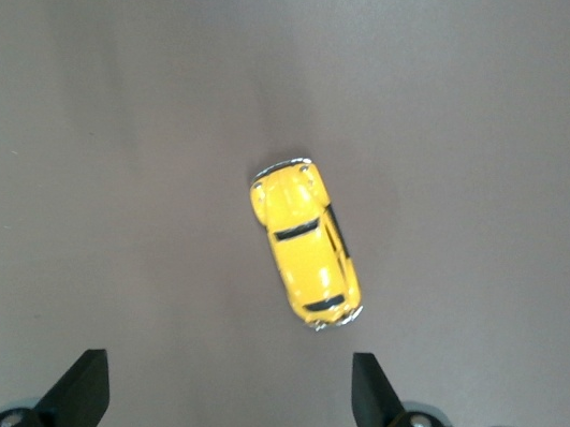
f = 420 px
How much space is there between your fingertips and the car?
1: 6.7 cm
2: 9.7 cm
3: 4.7 cm
4: 3.3 cm
2
